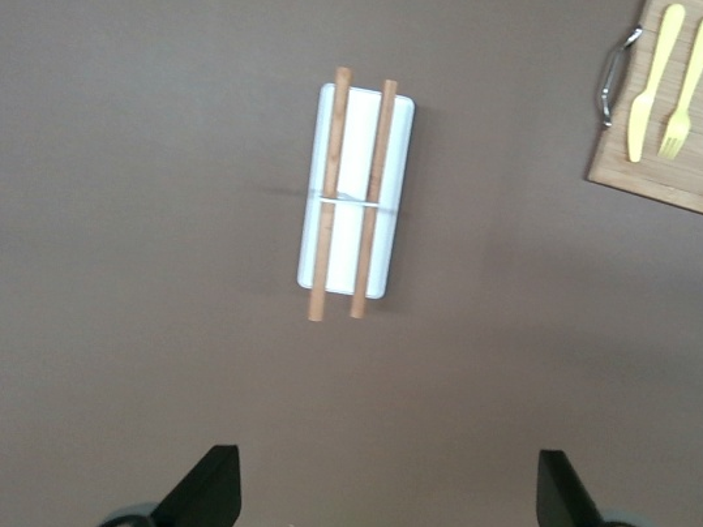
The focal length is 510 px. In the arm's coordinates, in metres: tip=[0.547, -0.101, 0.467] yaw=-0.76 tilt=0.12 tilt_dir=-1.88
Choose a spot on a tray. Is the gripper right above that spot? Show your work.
Tray: at (355, 165)
Spot straight below the gripper: (392, 263)
Offset right in the picture ≈ -0.035 m
Offset up in the picture ≈ 0.116 m
Picture right, in the arm's axes = (cos(yaw), sin(yaw)) = (cos(-0.76), sin(-0.76)) = (0.725, -0.689)
Picture up, in the arm's axes = (-sin(yaw), cos(yaw)) = (0.689, 0.725)
Move = offset right · picture right + offset up · picture up = -0.035 · (0.725, -0.689) + 0.116 · (0.689, 0.725) = (0.055, 0.108) m
Goal = tip + move = (0.547, -0.101) + (0.055, 0.108) = (0.602, 0.007) m
Distance to move = √(0.055² + 0.108²) = 0.121 m
Lined up (within 0.02 m)? 0.121 ≥ 0.02, so no
